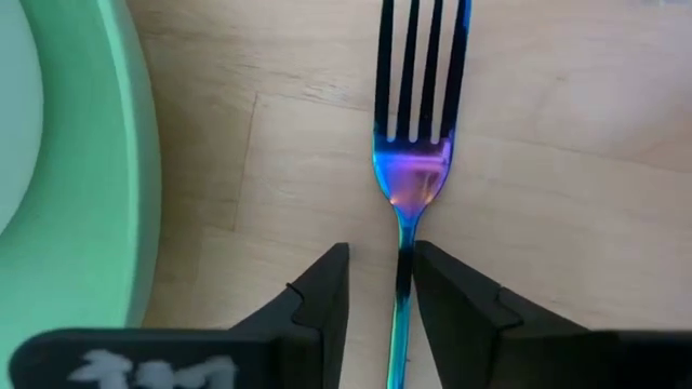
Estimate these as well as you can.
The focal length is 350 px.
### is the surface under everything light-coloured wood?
yes, it looks like light wood

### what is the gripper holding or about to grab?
its jaws are around a fork's handle

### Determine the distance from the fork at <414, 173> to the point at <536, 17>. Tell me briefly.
The distance from the fork at <414, 173> to the point at <536, 17> is 57 millimeters.

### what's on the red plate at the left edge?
the dish there is green, not red

